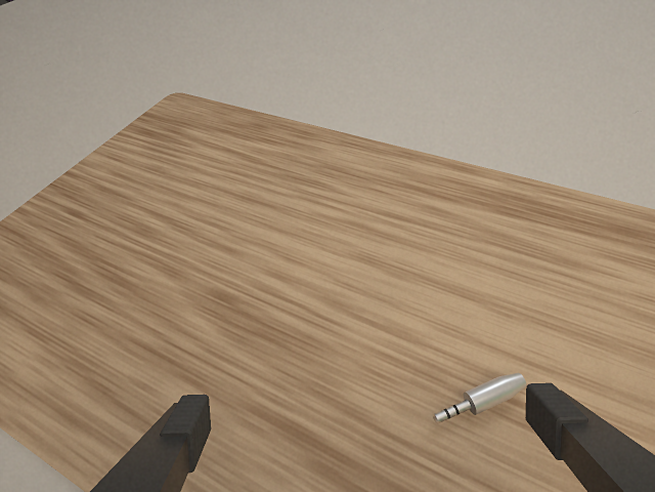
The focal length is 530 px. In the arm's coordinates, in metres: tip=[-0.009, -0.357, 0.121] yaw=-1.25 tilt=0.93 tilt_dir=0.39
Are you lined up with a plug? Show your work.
Plug: pixel (484, 397)
Going straight down, the gripper lands at: (376, 477)
Offset right in the image: about 0.040 m
Offset up in the image: about 0.022 m
Image right, in the arm's axes = (cos(yaw), sin(yaw)) = (cos(-1.25), sin(-1.25)) = (0.315, -0.949)
Image up, in the arm's axes = (-sin(yaw), cos(yaw)) = (0.949, 0.315)
Move = offset right * image right + offset up * image up = 0.040 * (0.315, -0.949) + 0.022 * (0.949, 0.315) = (0.033, -0.031) m
New position = tip + move = (-0.009, -0.357) + (0.033, -0.031) = (0.024, -0.388) m
Distance to move = sqrt(0.033^2 + (-0.031)^2) = 0.045 m
Lined up (within 0.02 m)? 0.045 >= 0.02, so no
